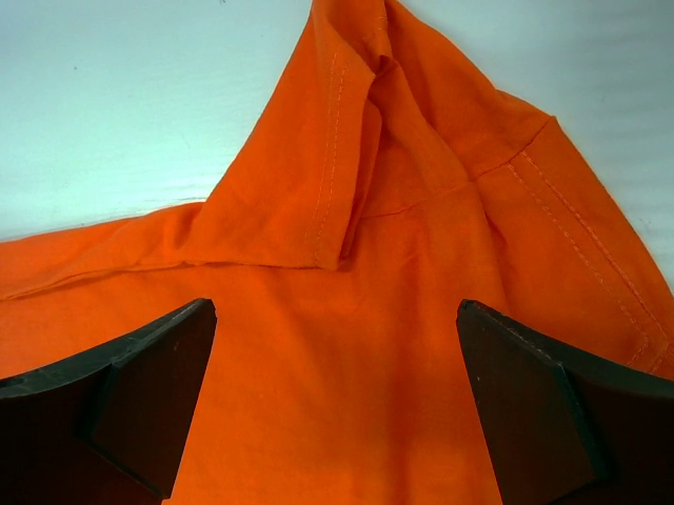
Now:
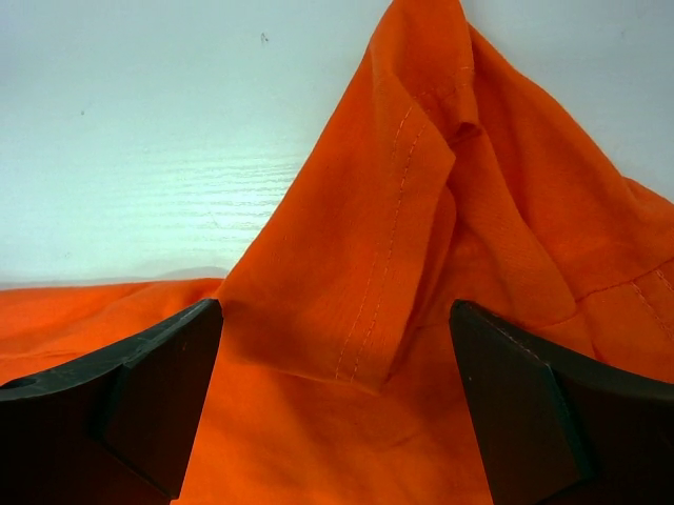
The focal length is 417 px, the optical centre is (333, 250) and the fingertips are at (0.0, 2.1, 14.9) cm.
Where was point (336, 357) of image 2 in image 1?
[300, 245]
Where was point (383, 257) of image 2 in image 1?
[330, 164]
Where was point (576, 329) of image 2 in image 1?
[473, 202]
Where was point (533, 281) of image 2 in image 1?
[440, 170]
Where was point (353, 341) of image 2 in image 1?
[313, 230]
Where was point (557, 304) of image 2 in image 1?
[458, 184]
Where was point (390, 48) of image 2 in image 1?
[326, 9]
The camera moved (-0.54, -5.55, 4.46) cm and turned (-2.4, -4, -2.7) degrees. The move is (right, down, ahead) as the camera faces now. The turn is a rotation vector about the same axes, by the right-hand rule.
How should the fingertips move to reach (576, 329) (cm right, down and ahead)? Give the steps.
Match in image 1: (473, 202)
Lens distortion: small
With the camera's turn undone = (473, 202) rotated by (2.4, 4, 2.7) degrees = (510, 190)
Parallax in y = 190 - 329 = -139 px
Pixels from centre = 190 - 250 = -60 px
Depth = (focal length · move down - pixels from centre · move ahead) / parallax = (417 · (-5.55) - (-60) · 4.46) / (-139) = (-2314.35 - (-267.6)) / (-139) = -2046.75 / (-139) = 14.7 cm
Right of the camera = (x - centre x) · depth / focal length = (576 - 333) · 14.7 / 417 = 8.6 cm
Down from the camera = (y - centre y) · depth / focal length = (329 - 250) · 14.7 / 417 = 2.8 cm
Offset = (right, down, depth) - fingertips = (8.6, 2.8, 14.7) - (0.0, 2.1, 14.9) = (8.6, 0.7, -0.2) cm
Between the fingers? no
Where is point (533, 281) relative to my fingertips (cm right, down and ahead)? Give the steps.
Match in image 1: (440, 170)
Lens distortion: small
With the camera's turn undone = (440, 170) rotated by (2.4, 4, 2.7) degrees = (477, 156)
Parallax in y = 156 - 281 = -125 px
Pixels from centre = 156 - 250 = -94 px
Depth = (focal length · move down - pixels from centre · move ahead) / parallax = (417 · (-5.55) - (-94) · 4.46) / (-125) = (-2314.35 - (-419.24)) / (-125) = -1895.11 / (-125) = 15.2 cm
Right of the camera = (x - centre x) · depth / focal length = (533 - 333) · 15.2 / 417 = 7.3 cm
Down from the camera = (y - centre y) · depth / focal length = (281 - 250) · 15.2 / 417 = 1.1 cm
Offset = (right, down, depth) - fingertips = (7.3, 1.1, 15.2) - (0.0, 2.1, 14.9) = (7.3, -1.0, 0.3) cm
Between the fingers? no
